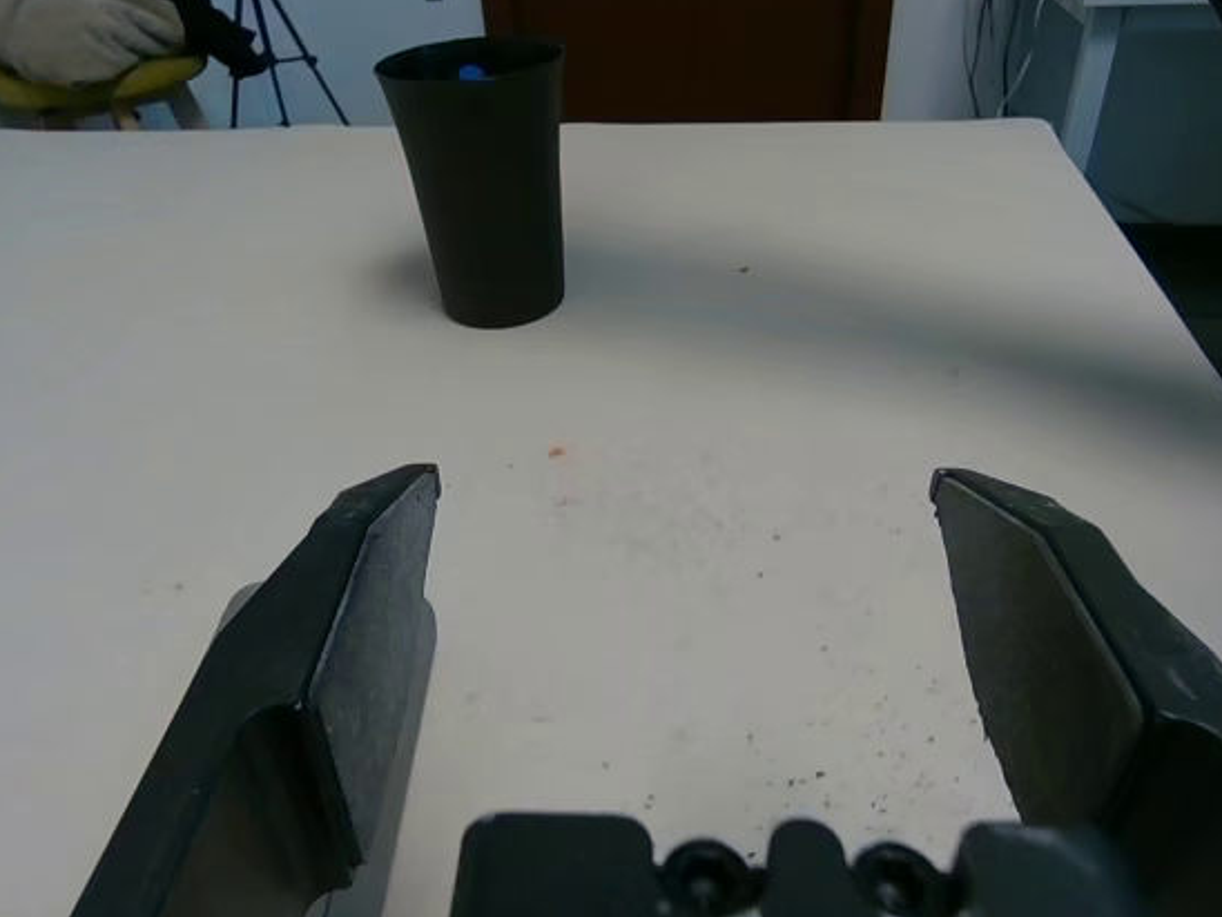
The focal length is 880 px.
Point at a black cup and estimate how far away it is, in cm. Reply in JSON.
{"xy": [476, 101], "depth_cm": 33.1}
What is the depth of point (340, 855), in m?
0.081
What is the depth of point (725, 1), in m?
1.887
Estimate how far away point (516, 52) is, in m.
0.388
